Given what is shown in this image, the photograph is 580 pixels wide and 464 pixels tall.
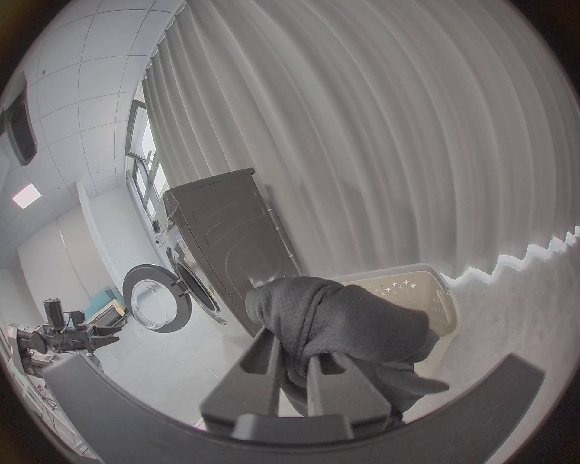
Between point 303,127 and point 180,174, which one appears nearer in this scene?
point 303,127

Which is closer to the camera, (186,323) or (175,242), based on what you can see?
(175,242)

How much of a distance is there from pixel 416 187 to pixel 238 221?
69.5 cm

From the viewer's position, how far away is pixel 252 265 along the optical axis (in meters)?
0.582

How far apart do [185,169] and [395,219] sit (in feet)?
4.974

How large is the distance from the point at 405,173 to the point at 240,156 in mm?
821

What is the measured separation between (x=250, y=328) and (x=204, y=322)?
3.131ft

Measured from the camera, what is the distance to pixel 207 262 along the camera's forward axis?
44.6 centimetres

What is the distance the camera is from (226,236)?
51.8cm

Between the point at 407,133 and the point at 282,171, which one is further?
the point at 282,171

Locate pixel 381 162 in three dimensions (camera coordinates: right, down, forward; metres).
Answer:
(0.375, -0.286, 0.564)

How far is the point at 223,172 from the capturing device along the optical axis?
3.034ft

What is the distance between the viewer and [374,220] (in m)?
0.631

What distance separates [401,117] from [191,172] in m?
1.380

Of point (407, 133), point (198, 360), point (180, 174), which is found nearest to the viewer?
point (407, 133)

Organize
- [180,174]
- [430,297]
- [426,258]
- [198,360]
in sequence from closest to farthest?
1. [430,297]
2. [426,258]
3. [198,360]
4. [180,174]

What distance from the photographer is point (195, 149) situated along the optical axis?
0.962 m

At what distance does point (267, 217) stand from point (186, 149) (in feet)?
3.251

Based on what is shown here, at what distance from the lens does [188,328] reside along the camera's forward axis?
1097 mm

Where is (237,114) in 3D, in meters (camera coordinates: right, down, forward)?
(-0.288, -0.627, 0.695)

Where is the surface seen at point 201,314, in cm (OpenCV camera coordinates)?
(-84.6, 78.7, 125.0)

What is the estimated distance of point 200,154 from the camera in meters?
0.960

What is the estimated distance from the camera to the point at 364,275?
45.8 centimetres
